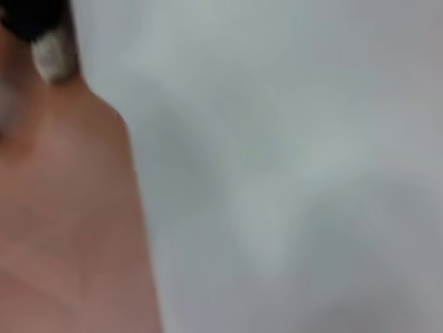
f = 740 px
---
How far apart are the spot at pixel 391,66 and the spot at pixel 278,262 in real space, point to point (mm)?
104 mm.
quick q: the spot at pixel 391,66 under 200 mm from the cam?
Nope.
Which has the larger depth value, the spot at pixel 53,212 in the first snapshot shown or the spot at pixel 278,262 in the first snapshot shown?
The spot at pixel 53,212 in the first snapshot shown.
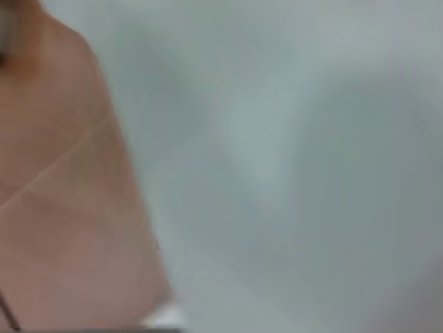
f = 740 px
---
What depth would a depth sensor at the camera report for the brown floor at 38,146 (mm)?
1662 mm.
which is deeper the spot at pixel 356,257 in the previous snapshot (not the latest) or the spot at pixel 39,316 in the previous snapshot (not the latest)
The spot at pixel 39,316 in the previous snapshot (not the latest).
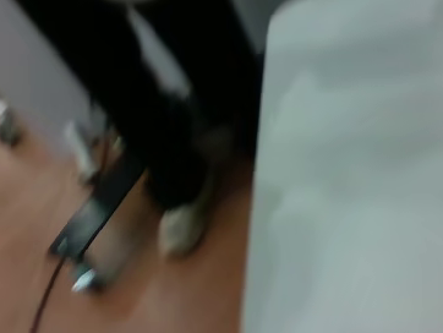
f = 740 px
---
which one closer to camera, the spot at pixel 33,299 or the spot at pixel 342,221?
The spot at pixel 342,221.
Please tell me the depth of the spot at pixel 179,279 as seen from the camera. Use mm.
1790 mm.
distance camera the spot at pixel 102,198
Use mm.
1961 mm.
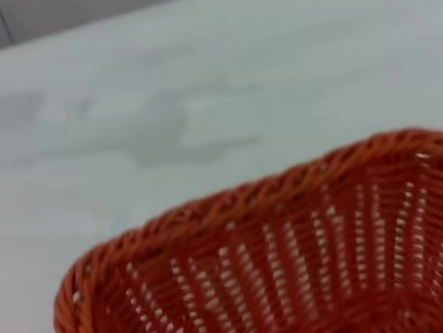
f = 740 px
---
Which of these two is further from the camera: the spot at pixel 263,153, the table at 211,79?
The table at 211,79.
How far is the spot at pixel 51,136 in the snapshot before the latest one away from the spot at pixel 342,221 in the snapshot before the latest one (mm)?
1929 mm.
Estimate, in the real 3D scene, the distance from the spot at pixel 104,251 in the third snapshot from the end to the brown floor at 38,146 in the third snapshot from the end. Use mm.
323 mm.
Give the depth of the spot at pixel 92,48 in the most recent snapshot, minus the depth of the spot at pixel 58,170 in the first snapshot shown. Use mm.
-1006 mm.
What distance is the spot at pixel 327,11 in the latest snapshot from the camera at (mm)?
631 mm.
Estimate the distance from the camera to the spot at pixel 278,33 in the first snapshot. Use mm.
381 mm.
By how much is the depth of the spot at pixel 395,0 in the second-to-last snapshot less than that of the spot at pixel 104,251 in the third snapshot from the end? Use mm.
830 mm.
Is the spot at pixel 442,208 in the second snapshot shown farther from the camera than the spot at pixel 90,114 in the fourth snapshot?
Nope.
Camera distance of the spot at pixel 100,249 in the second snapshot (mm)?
1500 mm.
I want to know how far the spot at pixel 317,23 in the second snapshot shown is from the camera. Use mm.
295 mm.
